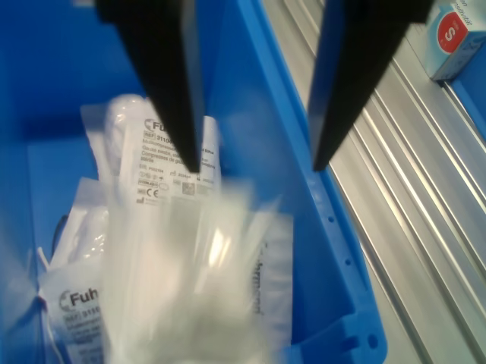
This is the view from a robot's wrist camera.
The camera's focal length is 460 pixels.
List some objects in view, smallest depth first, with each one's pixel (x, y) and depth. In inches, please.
- white gauze packet: [272, 281], 9.1 in
- white gauze packet: [152, 170], 11.1 in
- blue plastic bin: [56, 58], 11.4 in
- white and blue box: [452, 32], 16.4 in

